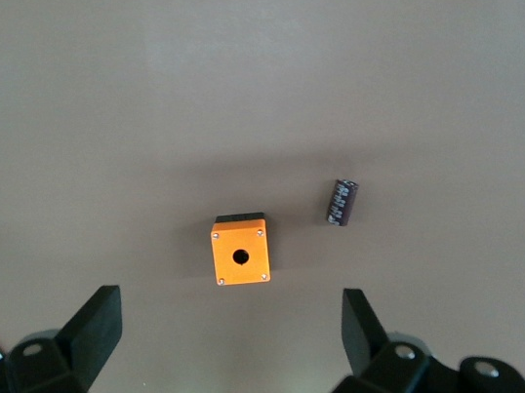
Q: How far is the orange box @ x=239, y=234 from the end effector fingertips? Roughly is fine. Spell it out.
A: three hundred thirty-six millimetres
